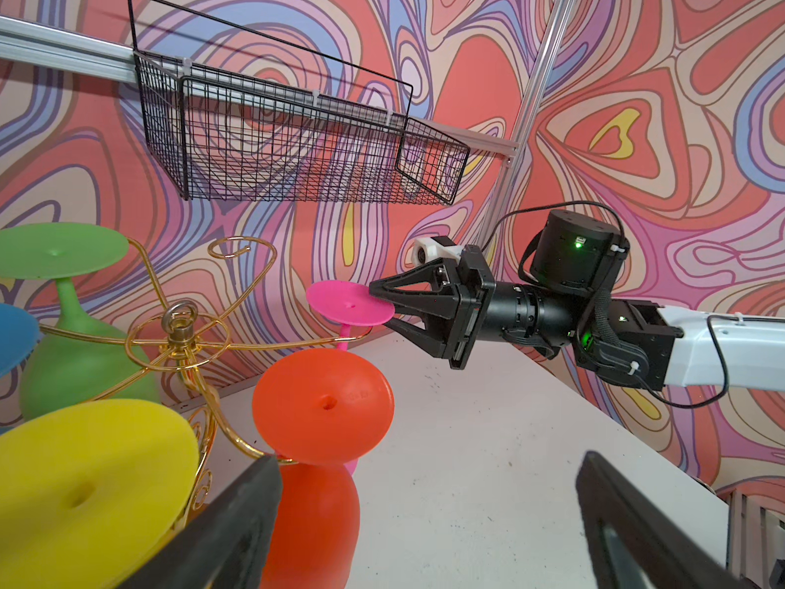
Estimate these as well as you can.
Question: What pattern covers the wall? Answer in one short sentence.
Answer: The wall has a swirling, psychedelic pattern of wavy, multicoloured shapes.

Question: Estimate the left/right move needed to align the gripper with the pink foot disc at x=349, y=309. [centimetres] A rough figure will do. Tell me briefly.
Answer: Just about 6 cm left.

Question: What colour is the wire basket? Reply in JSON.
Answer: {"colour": "black"}

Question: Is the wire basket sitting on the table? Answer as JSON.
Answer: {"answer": "no"}

Question: How far is it, along the gripper's heading, from the fingertips to the pink foot disc at x=349, y=309? [centimetres] A rough figure will do. Tell me briefly.
Answer: Looks like 18 cm.

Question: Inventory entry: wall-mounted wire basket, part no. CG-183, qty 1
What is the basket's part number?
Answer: Part no. CG-183

